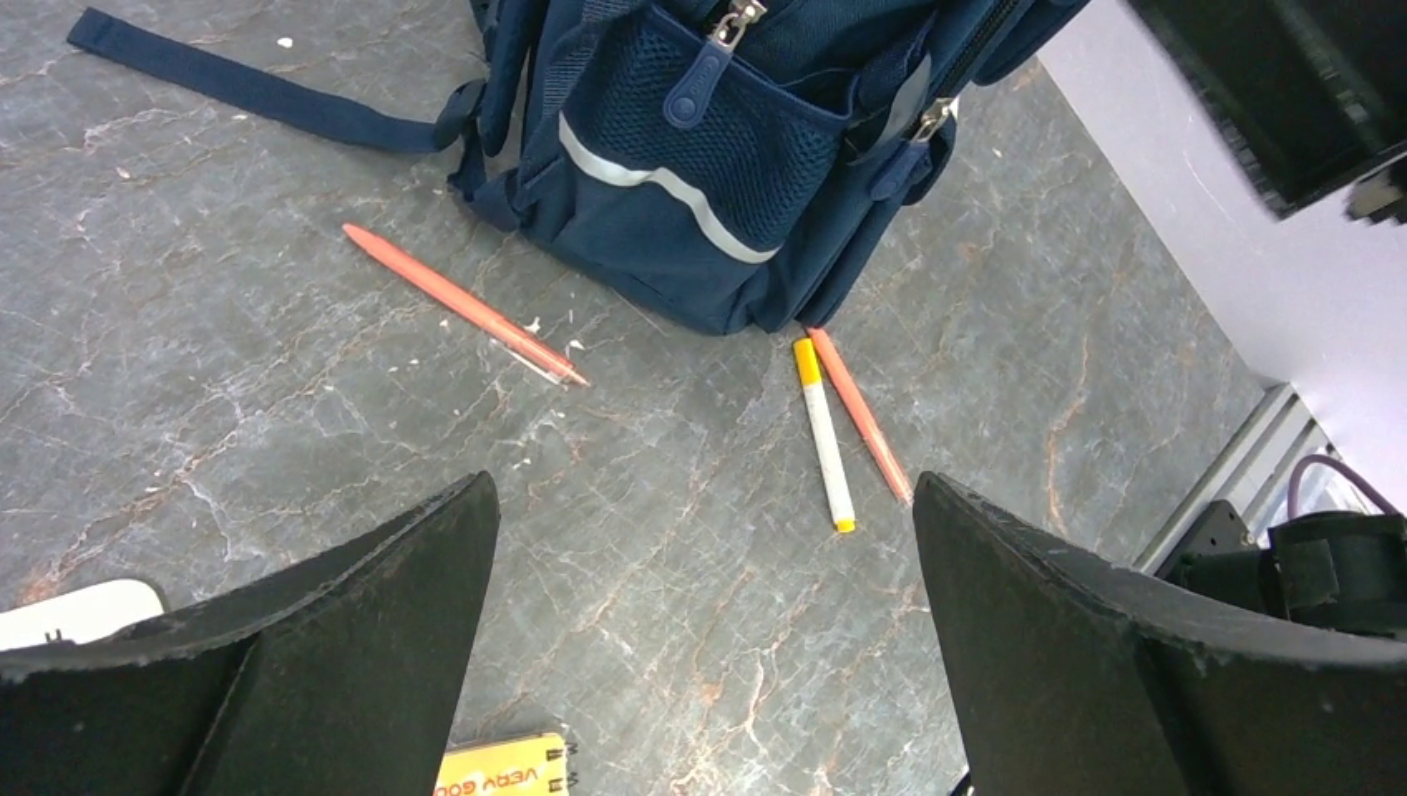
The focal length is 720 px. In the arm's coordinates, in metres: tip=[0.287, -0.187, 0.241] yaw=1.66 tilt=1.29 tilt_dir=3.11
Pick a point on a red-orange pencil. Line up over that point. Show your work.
Red-orange pencil: pixel (379, 247)
Where the gripper would land: (524, 605)
Offset right in the picture ≈ -0.092 m
Offset up in the picture ≈ 0.170 m
Picture right, in the arm's axes = (cos(yaw), sin(yaw)) = (cos(1.66), sin(1.66)) = (-0.089, 0.996)
Picture up, in the arm's axes = (-sin(yaw), cos(yaw)) = (-0.996, -0.089)
Move = offset right × picture right + offset up × picture up = -0.092 × (-0.089, 0.996) + 0.170 × (-0.996, -0.089) = (-0.161, -0.107) m
Goal = tip + move = (0.287, -0.187) + (-0.161, -0.107) = (0.126, -0.294) m
Length of the move = √((-0.161)² + (-0.107)²) = 0.193 m
Lined up before moving (within 0.02 m)? 0.193 ≥ 0.02, so no
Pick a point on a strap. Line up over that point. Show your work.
Strap: pixel (324, 115)
Where the gripper would land: (524, 605)
Offset right in the picture ≈ -0.132 m
Offset up in the picture ≈ 0.246 m
Picture right, in the arm's axes = (cos(yaw), sin(yaw)) = (cos(1.66), sin(1.66)) = (-0.089, 0.996)
Picture up, in the arm's axes = (-sin(yaw), cos(yaw)) = (-0.996, -0.089)
Move = offset right × picture right + offset up × picture up = -0.132 × (-0.089, 0.996) + 0.246 × (-0.996, -0.089) = (-0.233, -0.153) m
Goal = tip + move = (0.287, -0.187) + (-0.233, -0.153) = (0.054, -0.340) m
Length of the move = √((-0.233)² + (-0.153)²) = 0.279 m
Lined up before moving (within 0.02 m)? 0.279 ≥ 0.02, so no
